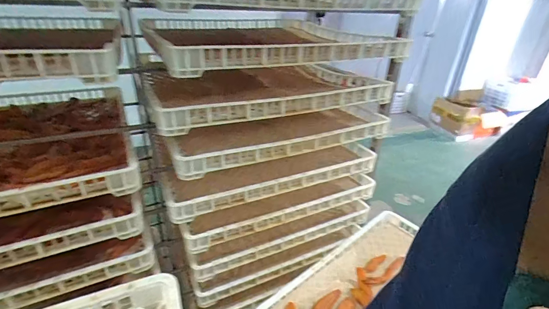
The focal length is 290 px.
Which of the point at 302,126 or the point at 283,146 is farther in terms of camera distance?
the point at 302,126

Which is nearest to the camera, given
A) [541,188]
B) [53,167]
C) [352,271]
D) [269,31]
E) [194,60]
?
[541,188]

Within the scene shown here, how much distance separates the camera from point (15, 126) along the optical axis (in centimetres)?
85.2

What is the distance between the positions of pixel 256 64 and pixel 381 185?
1.703m

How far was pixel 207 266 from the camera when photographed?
864mm

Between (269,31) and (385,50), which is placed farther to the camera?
(269,31)

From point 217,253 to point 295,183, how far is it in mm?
342

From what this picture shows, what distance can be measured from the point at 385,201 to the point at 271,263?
1.270 m

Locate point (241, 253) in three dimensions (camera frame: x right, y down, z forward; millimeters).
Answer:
(-102, 309, 917)

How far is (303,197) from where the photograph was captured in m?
0.993

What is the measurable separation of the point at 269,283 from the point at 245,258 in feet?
0.628

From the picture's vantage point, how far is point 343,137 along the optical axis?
0.873 m

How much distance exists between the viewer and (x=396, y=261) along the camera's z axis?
0.931 meters

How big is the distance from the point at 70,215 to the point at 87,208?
0.038m

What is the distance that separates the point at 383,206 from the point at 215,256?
4.769 feet

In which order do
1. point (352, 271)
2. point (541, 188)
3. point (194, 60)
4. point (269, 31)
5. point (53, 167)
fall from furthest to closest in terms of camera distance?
point (269, 31) → point (352, 271) → point (53, 167) → point (194, 60) → point (541, 188)

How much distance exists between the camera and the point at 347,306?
78.5 centimetres

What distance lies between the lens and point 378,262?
917 millimetres

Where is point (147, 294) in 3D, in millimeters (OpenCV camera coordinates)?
(-193, 215, 449)

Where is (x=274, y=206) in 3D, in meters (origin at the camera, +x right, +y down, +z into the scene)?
(0.001, 0.170, 0.965)

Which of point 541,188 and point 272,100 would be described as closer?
point 541,188

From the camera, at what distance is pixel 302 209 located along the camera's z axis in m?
0.937

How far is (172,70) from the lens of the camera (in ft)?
1.939
